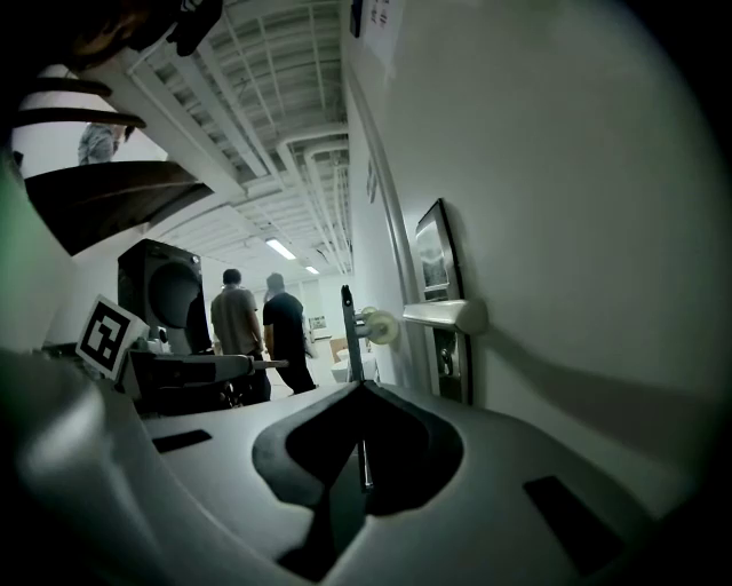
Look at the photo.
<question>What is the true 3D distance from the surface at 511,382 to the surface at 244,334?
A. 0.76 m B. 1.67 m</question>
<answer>B. 1.67 m</answer>
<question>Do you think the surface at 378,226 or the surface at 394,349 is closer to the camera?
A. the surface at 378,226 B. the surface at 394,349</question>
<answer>A. the surface at 378,226</answer>
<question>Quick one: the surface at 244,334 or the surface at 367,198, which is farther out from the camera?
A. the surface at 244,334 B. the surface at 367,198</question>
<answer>A. the surface at 244,334</answer>
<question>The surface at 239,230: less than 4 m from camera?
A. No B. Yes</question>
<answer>B. Yes</answer>
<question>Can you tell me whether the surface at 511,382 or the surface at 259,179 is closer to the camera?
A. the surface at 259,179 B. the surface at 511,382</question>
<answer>B. the surface at 511,382</answer>
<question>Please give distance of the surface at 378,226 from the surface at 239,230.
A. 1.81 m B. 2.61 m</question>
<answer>B. 2.61 m</answer>
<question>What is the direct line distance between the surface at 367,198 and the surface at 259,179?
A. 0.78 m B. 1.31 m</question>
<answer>B. 1.31 m</answer>
